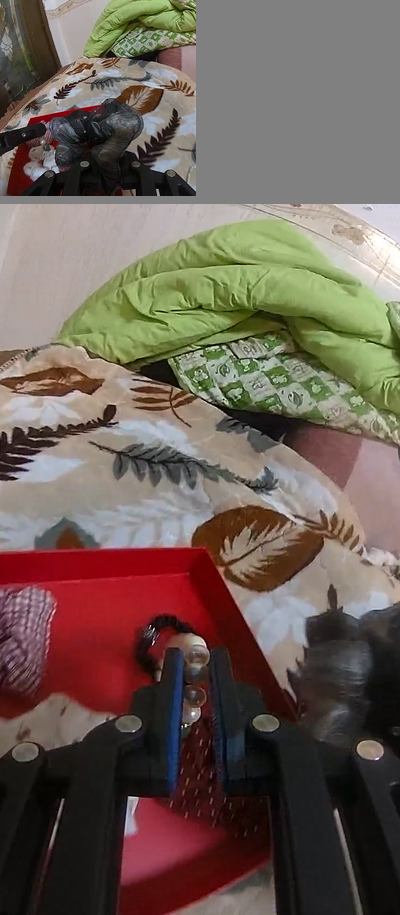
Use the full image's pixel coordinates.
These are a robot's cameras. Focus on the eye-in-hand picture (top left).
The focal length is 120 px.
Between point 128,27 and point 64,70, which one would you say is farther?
point 64,70

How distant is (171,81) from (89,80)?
298mm

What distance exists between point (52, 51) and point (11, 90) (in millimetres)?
486

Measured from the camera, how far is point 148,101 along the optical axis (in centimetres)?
29.0

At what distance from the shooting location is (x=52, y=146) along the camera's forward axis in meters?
0.228

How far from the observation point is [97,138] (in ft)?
0.300

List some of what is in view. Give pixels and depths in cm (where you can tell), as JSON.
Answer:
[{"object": "wooden glass door", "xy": [1, 44]}, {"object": "grey-black glittery scrunchie", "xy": [98, 130], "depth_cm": 9.1}, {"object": "blanket", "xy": [194, 122], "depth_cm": 20.5}]

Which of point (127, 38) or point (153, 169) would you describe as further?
point (127, 38)

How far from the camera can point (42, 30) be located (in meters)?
0.790

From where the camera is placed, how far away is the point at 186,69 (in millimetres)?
315

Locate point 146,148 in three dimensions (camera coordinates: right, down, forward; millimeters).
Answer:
(96, 100, 199)

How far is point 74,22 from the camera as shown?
787 mm

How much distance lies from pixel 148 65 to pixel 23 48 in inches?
34.80

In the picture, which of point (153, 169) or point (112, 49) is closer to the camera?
point (153, 169)

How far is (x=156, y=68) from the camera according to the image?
1.196 feet

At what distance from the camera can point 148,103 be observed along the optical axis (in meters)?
0.289

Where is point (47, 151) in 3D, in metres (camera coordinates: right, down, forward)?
(-0.108, 0.107, 0.203)

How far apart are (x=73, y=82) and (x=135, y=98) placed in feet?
0.916
